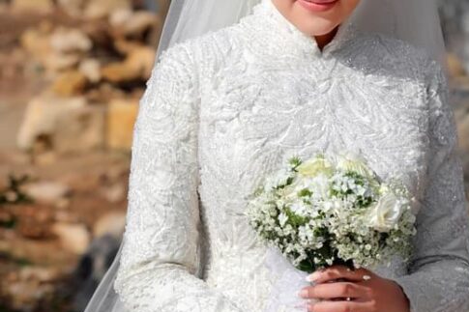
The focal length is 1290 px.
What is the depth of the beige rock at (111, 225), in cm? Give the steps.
Edges: (93, 224), (125, 224)
Actual span ≈ 20.2 cm
Apparent span = 125 − 93 = 32 px
Distance from the camera = focal length × actual span / apparent span = 1290 × 20.2 / 32 = 814.3 cm
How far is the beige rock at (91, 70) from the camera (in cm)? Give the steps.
Edges: (91, 58), (91, 82)
Actual span ≈ 23.3 cm
Apparent span = 82 − 58 = 24 px
Distance from the camera = focal length × actual span / apparent span = 1290 × 23.3 / 24 = 1252.4 cm
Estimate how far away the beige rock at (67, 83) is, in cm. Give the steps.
Edges: (50, 89), (88, 80)
Actual span ≈ 36.6 cm
Apparent span = √((88 − 50)² + (89 − 80)²) = 39 px
Distance from the camera = focal length × actual span / apparent span = 1290 × 36.6 / 39 = 1210.6 cm
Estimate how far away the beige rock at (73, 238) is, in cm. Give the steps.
Edges: (52, 231), (88, 231)
Actual span ≈ 24.4 cm
Apparent span = 88 − 52 = 36 px
Distance from the camera = focal length × actual span / apparent span = 1290 × 24.4 / 36 = 874.3 cm
